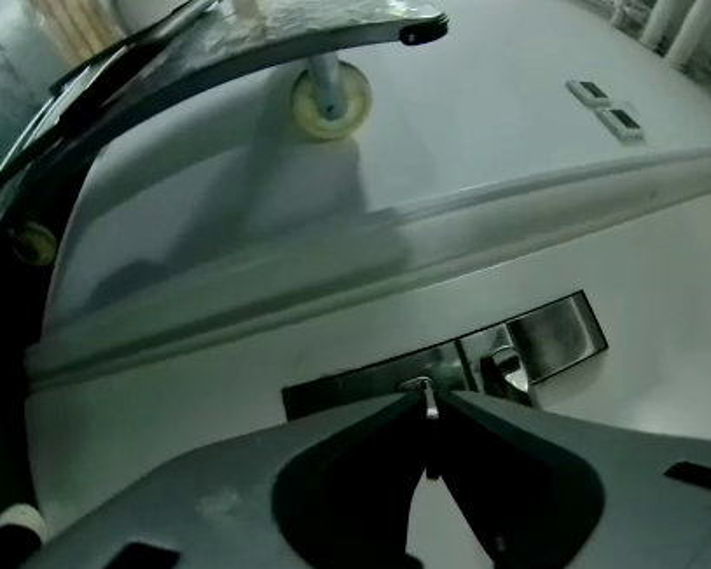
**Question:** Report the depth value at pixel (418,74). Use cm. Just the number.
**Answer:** 44.1

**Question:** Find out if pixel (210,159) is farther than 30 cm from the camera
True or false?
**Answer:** true

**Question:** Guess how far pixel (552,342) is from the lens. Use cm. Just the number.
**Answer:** 20.2

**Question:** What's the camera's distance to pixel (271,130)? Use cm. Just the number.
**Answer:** 45.6

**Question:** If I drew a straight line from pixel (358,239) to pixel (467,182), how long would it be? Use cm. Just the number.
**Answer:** 17.2

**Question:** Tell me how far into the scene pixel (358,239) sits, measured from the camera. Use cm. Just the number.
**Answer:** 30.1

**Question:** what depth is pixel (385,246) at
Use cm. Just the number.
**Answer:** 29.1

